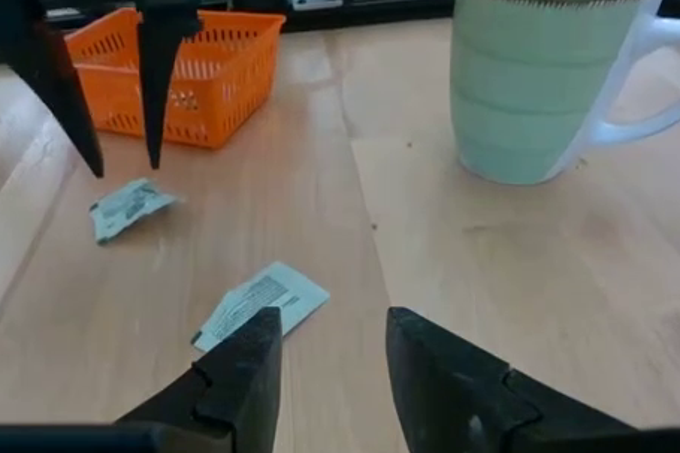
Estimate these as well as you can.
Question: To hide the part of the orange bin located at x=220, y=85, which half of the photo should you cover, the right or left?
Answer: Left

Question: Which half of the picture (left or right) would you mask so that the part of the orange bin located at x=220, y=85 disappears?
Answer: Left

